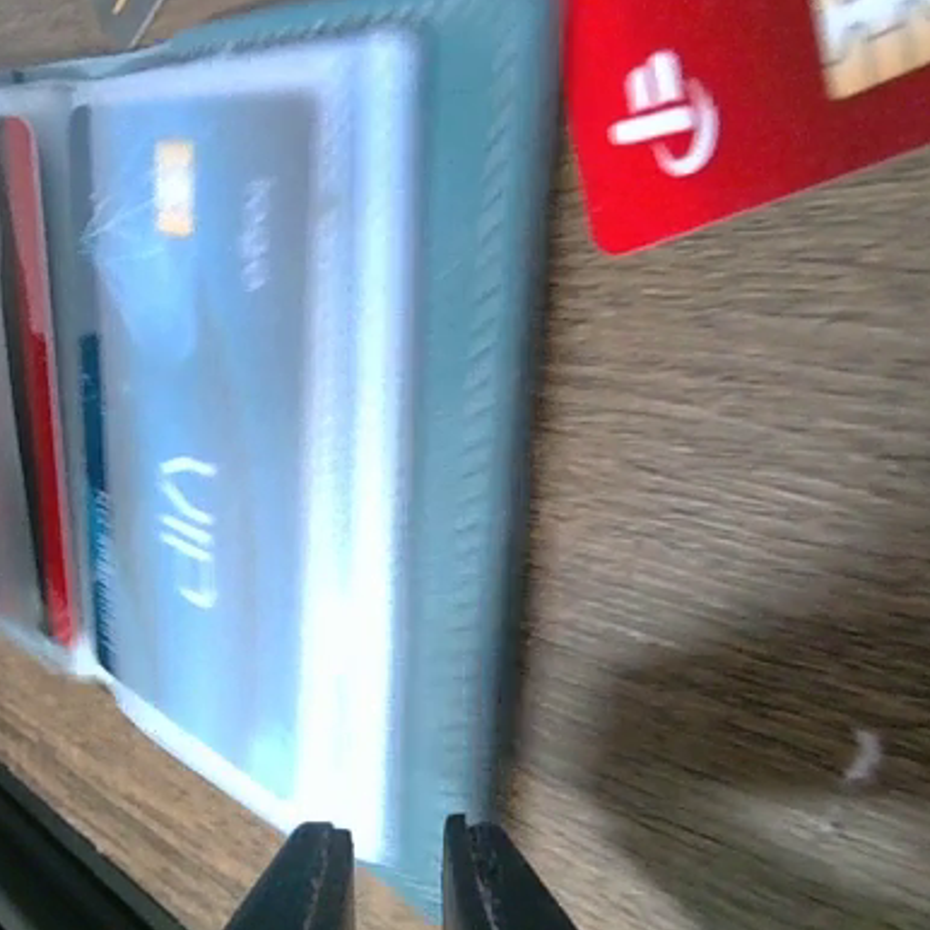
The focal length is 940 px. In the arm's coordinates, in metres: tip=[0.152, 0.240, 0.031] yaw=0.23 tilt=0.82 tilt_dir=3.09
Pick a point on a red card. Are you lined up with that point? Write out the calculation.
Red card: at (731, 83)
Going straight down, the gripper lands at: (526, 807)
Gap right in the picture ≈ 0.020 m
Gap up in the picture ≈ 0.075 m
Picture right, in the arm's axes = (cos(yaw), sin(yaw)) = (cos(0.23), sin(0.23)) = (0.974, 0.228)
Picture up, in the arm's axes = (-sin(yaw), cos(yaw)) = (-0.228, 0.974)
Move = gap right · picture right + gap up · picture up = 0.020 · (0.974, 0.228) + 0.075 · (-0.228, 0.974) = (0.002, 0.078) m
Goal = tip + move = (0.152, 0.240) + (0.002, 0.078) = (0.154, 0.318) m
Distance to move = √(0.002² + 0.078²) = 0.078 m
Lined up (within 0.02 m)? 0.078 ≥ 0.02, so no
